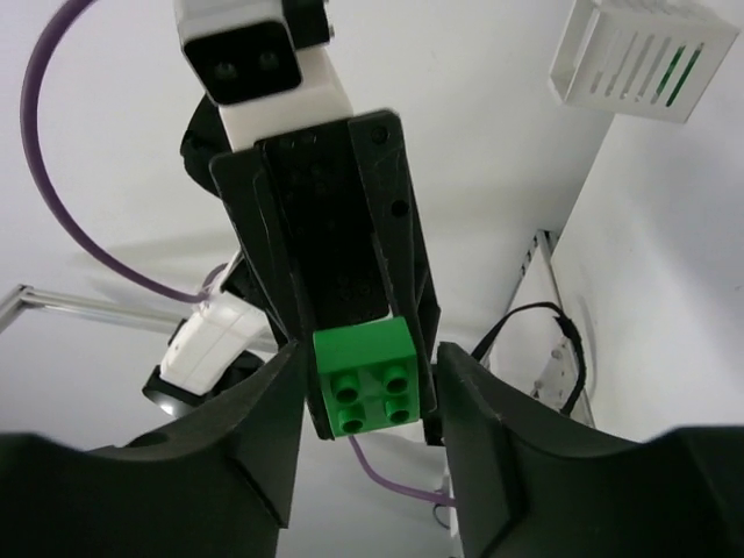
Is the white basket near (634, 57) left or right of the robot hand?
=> right
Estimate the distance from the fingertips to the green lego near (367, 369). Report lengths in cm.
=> 0.6 centimeters
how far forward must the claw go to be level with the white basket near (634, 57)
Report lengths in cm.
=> 28.4 centimeters
